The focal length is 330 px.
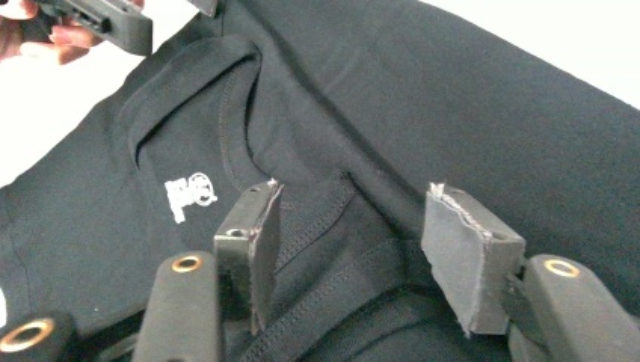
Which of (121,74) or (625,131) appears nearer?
(625,131)

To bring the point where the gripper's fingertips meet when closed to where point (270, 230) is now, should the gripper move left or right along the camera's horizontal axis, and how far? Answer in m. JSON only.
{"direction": "left", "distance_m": 0.022}

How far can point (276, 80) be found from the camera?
21.2 centimetres

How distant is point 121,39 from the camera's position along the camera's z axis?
6.45 inches

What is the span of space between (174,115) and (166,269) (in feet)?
0.63

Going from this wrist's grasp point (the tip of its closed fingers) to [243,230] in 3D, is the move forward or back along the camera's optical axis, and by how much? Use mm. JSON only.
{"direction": "back", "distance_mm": 39}

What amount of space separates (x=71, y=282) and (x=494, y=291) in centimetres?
24.1

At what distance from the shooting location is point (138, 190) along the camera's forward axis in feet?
0.71

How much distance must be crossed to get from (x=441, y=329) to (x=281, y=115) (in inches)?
5.52

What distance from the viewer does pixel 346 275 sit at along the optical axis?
14.4 centimetres

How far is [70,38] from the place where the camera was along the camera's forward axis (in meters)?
0.21

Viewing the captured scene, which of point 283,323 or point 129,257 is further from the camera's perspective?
point 129,257

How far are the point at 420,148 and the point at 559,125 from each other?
0.185ft

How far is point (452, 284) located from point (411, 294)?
52 mm

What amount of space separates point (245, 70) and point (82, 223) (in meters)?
0.15

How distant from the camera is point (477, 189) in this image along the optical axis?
0.454ft

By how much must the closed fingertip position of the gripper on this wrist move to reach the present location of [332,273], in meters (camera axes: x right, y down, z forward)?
(-0.003, 0.035, 0.035)

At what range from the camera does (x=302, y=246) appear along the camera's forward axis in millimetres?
157

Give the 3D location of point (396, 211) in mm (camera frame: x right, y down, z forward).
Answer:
(34, 14, 148)

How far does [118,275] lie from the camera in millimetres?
194

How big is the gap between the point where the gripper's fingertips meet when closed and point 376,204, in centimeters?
4.5

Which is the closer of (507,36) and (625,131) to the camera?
(625,131)

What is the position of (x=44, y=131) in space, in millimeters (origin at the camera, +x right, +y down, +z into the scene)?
(-251, -45, 297)

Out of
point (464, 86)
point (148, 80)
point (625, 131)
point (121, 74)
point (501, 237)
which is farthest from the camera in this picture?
point (121, 74)

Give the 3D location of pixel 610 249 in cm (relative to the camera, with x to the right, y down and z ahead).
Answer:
(10.1, 2.4, 11.3)

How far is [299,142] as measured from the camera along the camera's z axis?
7.30 inches

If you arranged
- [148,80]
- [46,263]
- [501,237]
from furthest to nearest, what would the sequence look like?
[148,80] > [46,263] > [501,237]
